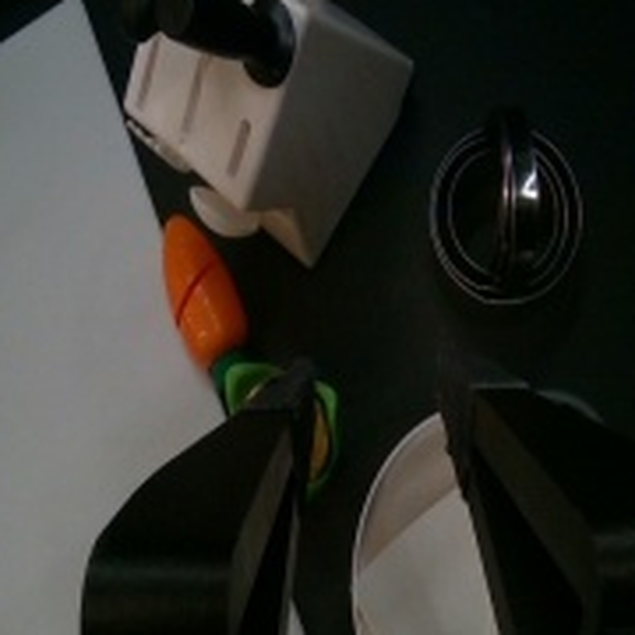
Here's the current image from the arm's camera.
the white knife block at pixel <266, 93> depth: 21.9 centimeters
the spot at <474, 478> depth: 12.2 centimeters
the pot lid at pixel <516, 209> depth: 25.0 centimeters
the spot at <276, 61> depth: 20.8 centimeters
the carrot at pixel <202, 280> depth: 30.4 centimeters
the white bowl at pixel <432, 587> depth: 24.3 centimeters
